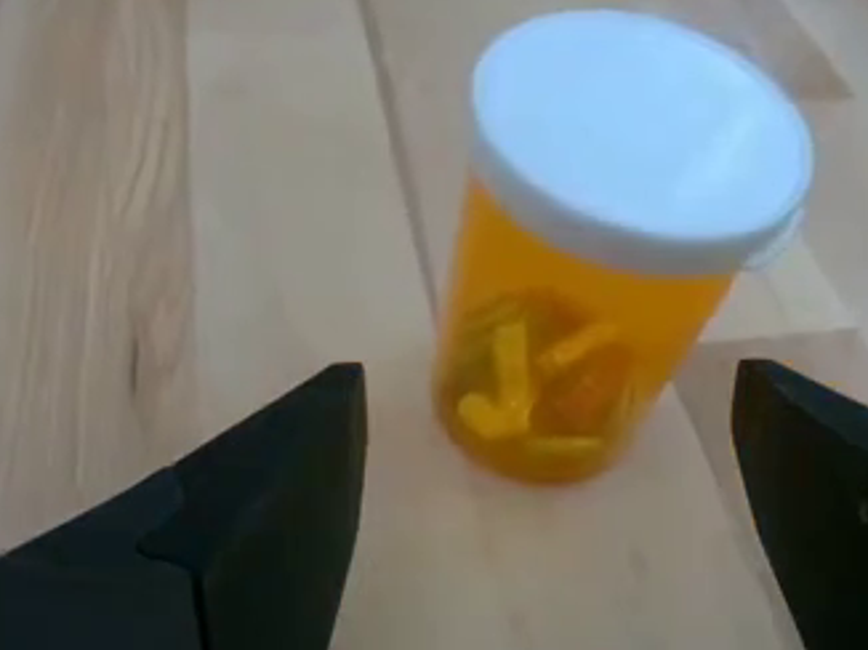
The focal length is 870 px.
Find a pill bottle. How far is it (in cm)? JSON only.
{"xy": [643, 137], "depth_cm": 10.6}
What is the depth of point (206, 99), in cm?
19.7
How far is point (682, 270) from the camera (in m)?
0.10
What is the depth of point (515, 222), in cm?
10.6
